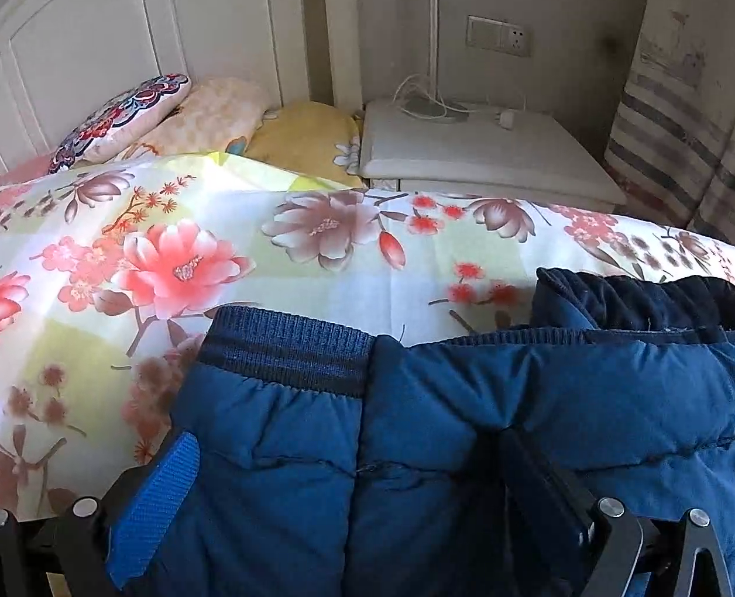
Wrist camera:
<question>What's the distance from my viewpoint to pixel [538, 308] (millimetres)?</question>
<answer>153 millimetres, roughly.</answer>
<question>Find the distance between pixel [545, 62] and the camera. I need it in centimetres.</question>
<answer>About 71.1 centimetres from the camera.</answer>
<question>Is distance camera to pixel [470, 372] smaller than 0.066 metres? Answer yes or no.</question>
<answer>No.</answer>
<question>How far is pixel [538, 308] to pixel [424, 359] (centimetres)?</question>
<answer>7.2 centimetres</answer>
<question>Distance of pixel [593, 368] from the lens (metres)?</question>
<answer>0.110 metres or so.</answer>
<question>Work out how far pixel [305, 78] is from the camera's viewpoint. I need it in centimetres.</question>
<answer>Approximately 76.9 centimetres.</answer>
